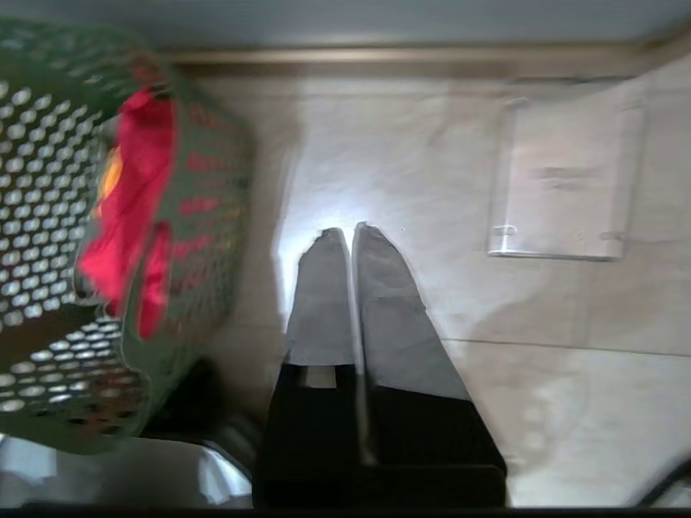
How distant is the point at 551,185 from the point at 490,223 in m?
0.089

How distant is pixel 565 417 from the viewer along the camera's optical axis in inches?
27.05

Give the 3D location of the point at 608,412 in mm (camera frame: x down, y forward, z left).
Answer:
(219, 680, -373)

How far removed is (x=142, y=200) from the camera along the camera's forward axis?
1.707 ft

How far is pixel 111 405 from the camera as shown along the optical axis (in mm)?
491

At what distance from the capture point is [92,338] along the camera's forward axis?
620 millimetres

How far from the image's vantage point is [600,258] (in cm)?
63.9

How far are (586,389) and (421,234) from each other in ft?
1.065

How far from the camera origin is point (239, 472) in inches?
18.15

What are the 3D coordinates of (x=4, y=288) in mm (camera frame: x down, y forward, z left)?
(37, 533, 417)

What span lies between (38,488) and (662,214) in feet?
2.701

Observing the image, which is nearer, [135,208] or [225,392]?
[135,208]

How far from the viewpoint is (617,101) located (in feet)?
1.963

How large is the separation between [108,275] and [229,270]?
0.154 meters

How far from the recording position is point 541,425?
689 mm

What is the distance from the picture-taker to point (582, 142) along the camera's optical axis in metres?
0.612

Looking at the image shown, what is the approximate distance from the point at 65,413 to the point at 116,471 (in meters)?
0.083

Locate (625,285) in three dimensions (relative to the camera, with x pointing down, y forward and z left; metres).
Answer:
(0.035, 0.642, -0.373)

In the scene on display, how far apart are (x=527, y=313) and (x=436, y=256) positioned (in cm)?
14.7
